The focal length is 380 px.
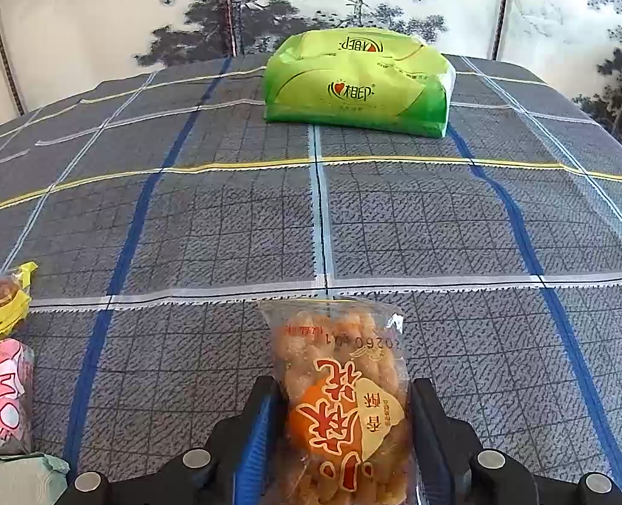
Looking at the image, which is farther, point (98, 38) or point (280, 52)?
point (98, 38)

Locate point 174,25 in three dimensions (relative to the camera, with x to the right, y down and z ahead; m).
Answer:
(-0.232, -0.383, 0.513)

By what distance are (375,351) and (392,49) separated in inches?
9.10

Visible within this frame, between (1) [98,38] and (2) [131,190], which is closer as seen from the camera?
(2) [131,190]

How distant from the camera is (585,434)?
99 mm

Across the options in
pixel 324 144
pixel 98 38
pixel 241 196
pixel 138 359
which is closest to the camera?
pixel 138 359

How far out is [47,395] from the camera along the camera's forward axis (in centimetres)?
12.3

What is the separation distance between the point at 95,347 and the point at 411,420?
0.431 ft

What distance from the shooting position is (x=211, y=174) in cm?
22.6

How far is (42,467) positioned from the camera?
8.9cm

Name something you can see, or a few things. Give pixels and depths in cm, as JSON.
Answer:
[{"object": "green tissue pack", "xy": [358, 83], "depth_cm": 23.5}]

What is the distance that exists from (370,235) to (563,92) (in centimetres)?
78.9

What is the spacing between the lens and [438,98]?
22.8 centimetres

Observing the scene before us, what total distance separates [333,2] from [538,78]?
0.339 meters

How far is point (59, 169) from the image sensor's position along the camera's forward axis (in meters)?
0.266

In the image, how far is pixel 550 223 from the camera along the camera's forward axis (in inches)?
7.20

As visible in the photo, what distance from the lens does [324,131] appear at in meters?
0.261

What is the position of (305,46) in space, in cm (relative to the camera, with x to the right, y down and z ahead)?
(-0.7, -15.4, 24.9)
